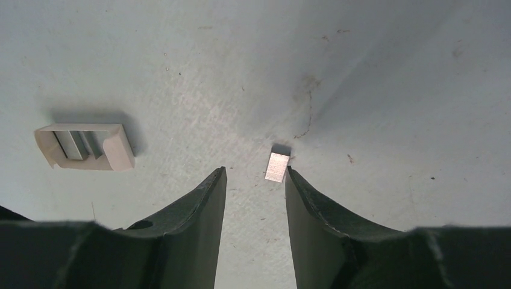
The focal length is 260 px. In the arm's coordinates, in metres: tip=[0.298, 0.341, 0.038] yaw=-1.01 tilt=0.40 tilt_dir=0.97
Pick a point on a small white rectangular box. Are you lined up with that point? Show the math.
Small white rectangular box: pixel (279, 159)
Spot straight below the gripper: (261, 150)
Error right in the picture ≈ 0.011 m
Error up in the picture ≈ -0.002 m
Picture right, in the arm's axes = (cos(yaw), sin(yaw)) = (cos(-1.01), sin(-1.01)) = (0.532, -0.847)
Picture up, in the arm's axes = (-sin(yaw), cos(yaw)) = (0.847, 0.532)
Move = error right * picture right + error up * picture up = 0.011 * (0.532, -0.847) + (-0.002) * (0.847, 0.532) = (0.004, -0.010) m
New position = tip + move = (0.298, 0.341) + (0.004, -0.010) = (0.302, 0.331) m
Length of the move = sqrt(0.004^2 + (-0.010)^2) = 0.011 m
Lined up (within 0.02 m)? 0.011 < 0.02, so yes
